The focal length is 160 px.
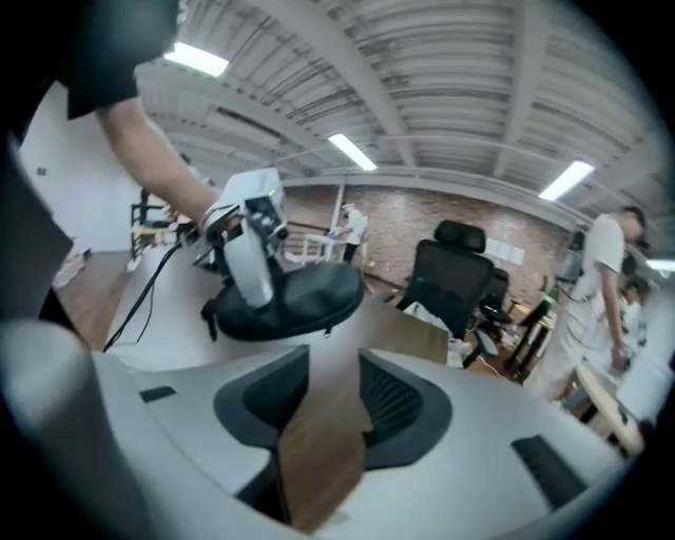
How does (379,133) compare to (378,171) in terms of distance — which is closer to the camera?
(379,133)

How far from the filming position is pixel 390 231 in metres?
3.562

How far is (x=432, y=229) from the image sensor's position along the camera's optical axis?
2.991 m

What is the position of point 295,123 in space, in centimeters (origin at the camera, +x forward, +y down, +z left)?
(238.1, -277.0, 78.0)

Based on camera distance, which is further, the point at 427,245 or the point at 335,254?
the point at 335,254

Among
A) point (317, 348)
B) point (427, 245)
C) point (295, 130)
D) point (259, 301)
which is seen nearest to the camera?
point (259, 301)

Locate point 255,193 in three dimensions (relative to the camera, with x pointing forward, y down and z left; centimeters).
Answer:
(17.0, -9.0, 9.8)

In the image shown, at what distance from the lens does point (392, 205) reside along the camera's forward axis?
3.483 meters

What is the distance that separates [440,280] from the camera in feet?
2.854

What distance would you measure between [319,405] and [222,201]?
31.3cm

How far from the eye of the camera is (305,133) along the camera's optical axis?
2.616 m

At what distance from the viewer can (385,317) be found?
51.4 centimetres

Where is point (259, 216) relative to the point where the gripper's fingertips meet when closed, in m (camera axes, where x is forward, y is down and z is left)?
(0.075, -0.117, 0.088)

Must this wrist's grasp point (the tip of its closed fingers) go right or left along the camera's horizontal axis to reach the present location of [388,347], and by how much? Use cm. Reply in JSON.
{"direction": "right", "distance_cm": 13.8}

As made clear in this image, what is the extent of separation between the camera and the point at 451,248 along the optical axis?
86.1 cm

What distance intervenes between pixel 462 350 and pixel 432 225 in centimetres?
299.7

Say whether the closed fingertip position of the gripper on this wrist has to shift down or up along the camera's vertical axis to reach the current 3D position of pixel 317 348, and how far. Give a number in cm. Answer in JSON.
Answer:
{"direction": "down", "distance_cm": 11.9}

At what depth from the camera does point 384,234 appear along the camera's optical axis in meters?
3.656

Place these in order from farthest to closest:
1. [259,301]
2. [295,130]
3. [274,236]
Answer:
[295,130] > [274,236] > [259,301]

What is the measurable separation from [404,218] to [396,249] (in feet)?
2.379

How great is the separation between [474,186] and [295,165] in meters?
4.832

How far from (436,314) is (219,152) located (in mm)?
6819

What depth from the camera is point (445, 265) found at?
0.861 meters

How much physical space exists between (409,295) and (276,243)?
3.139 feet

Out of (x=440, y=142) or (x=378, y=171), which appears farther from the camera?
(x=378, y=171)

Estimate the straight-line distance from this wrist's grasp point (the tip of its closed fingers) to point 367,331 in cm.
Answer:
34.8

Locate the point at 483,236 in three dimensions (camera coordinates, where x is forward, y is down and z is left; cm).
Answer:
(74.8, -18.8, -88.9)
